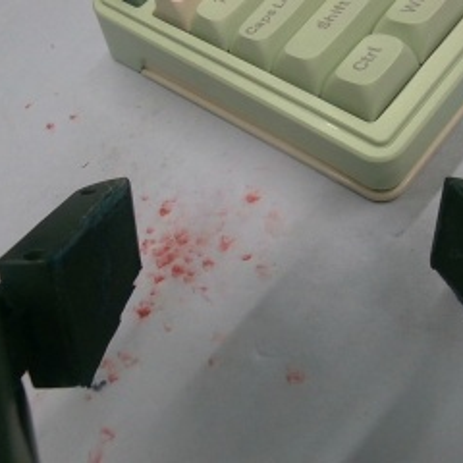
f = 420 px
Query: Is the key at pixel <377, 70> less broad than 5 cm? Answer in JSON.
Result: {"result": true}
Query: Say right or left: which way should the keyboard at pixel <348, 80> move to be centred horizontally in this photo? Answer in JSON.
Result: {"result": "left"}
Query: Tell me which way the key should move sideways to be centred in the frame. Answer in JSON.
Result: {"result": "left"}
